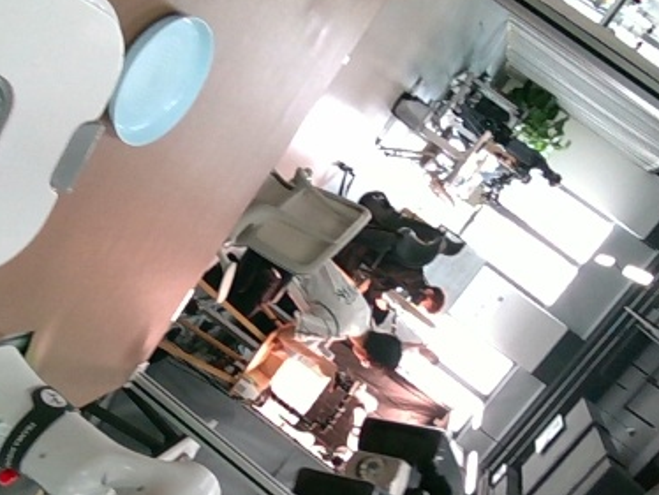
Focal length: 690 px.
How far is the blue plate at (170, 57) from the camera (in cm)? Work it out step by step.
True span ≈ 17.4 cm
Edge pixels: (140, 145), (183, 17)
Span in the image = √((183 − 140)² + (145 − 17)²) = 135 px
Depth = focal length × true span ÷ span in the image = 690 × 17.4 ÷ 135 = 88.9 cm
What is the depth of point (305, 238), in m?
2.16
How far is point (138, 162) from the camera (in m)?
0.99
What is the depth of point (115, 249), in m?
1.11
